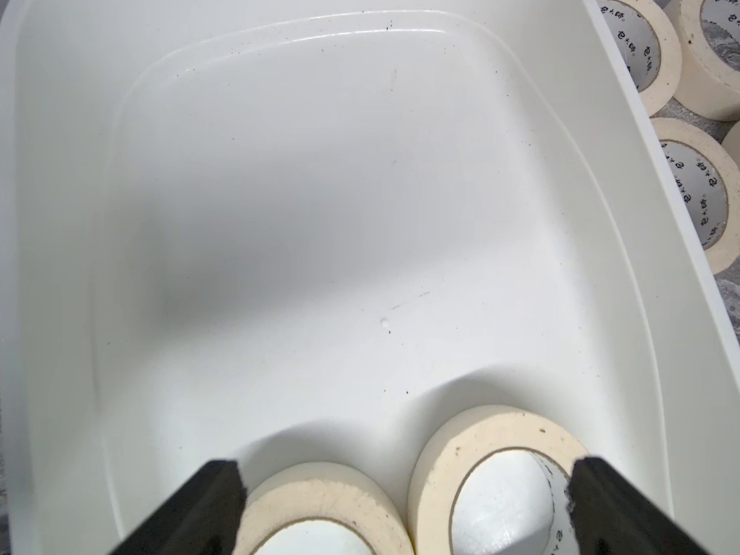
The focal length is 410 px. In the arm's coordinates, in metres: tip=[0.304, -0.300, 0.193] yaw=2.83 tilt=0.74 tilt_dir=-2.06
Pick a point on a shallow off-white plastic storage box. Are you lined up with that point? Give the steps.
Shallow off-white plastic storage box: pixel (343, 219)
Spot straight below the gripper: (363, 412)
Offset right in the image ≈ -0.017 m
Offset up in the image ≈ 0.121 m
Image right, in the arm's axes = (cos(yaw), sin(yaw)) = (cos(2.83), sin(2.83)) = (-0.952, 0.307)
Image up, in the arm's axes = (-sin(yaw), cos(yaw)) = (-0.307, -0.952)
Move = offset right * image right + offset up * image up = -0.017 * (-0.952, 0.307) + 0.121 * (-0.307, -0.952) = (-0.021, -0.120) m
New position = tip + move = (0.304, -0.300) + (-0.021, -0.120) = (0.283, -0.420) m
Distance to move = sqrt((-0.021)^2 + (-0.120)^2) = 0.122 m
Lined up (within 0.02 m)? 0.122 >= 0.02, so no
